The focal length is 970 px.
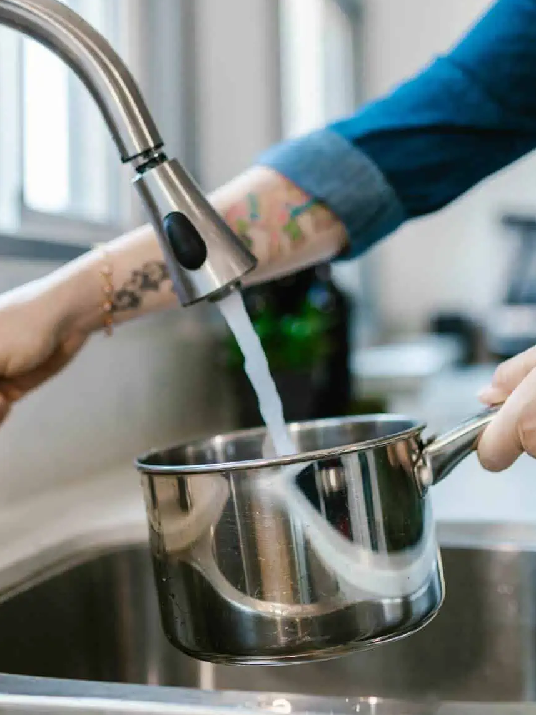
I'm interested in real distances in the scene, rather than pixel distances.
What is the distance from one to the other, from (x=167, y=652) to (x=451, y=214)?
2.62 metres

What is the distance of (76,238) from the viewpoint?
119cm

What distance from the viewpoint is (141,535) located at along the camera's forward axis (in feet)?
2.71

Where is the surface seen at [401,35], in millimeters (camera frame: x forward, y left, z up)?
(3230, -440, 1066)

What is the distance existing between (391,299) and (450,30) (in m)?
0.90

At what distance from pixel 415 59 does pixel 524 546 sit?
2685 millimetres

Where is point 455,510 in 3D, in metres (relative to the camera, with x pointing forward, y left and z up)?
(0.89, -0.17, -0.14)

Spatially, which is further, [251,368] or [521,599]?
[521,599]

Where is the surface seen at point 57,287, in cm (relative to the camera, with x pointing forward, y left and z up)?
(74, 16, 5)

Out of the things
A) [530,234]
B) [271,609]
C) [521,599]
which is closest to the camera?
[271,609]

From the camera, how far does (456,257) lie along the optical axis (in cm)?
325

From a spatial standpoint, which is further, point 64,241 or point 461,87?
point 64,241

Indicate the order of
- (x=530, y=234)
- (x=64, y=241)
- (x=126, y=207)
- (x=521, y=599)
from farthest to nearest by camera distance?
(x=530, y=234), (x=126, y=207), (x=64, y=241), (x=521, y=599)

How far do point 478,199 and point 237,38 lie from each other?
5.28 feet

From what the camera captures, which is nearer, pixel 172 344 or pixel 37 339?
pixel 37 339

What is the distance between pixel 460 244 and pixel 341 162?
2.43m

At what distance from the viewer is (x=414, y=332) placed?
3285 millimetres

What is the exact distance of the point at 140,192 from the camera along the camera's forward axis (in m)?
0.54

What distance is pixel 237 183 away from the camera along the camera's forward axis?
0.86 meters

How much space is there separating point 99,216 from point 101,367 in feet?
0.87

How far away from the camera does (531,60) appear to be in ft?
3.05

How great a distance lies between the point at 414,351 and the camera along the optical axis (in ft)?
7.30

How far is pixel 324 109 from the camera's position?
9.94 ft
